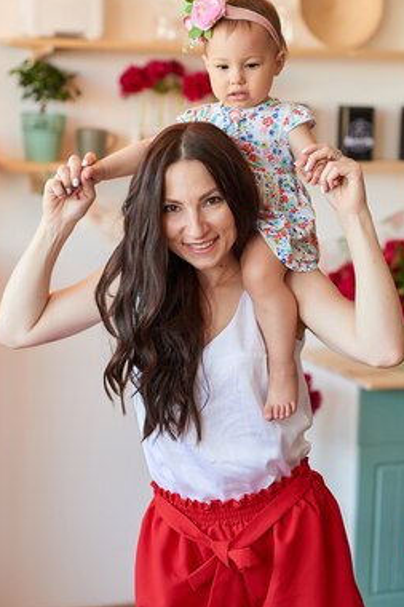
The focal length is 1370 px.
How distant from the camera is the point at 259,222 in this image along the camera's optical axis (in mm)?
2280

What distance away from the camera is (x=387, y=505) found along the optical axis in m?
4.07

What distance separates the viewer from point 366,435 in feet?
13.2

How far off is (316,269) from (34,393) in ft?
6.72

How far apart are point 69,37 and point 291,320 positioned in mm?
2015

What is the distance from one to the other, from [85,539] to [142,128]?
4.29 feet

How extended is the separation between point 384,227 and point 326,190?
7.66 feet

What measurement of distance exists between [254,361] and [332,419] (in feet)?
6.42

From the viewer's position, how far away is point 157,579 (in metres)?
2.23

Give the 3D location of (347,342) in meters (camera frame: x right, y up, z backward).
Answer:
(0.23, -0.06, -2.20)

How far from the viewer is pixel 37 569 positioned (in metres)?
4.33

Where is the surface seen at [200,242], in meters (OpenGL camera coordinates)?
(0.00, 0.10, -2.13)

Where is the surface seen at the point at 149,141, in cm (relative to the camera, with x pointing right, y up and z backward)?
(-9, 27, -225)

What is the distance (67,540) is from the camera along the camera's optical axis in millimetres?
4352

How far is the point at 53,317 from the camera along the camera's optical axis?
89.9 inches

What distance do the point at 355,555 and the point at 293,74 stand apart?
1.49 m

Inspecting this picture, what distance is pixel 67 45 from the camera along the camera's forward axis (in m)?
3.95

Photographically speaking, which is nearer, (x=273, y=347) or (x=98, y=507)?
(x=273, y=347)

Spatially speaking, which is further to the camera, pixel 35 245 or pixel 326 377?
pixel 326 377

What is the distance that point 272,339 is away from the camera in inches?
88.4
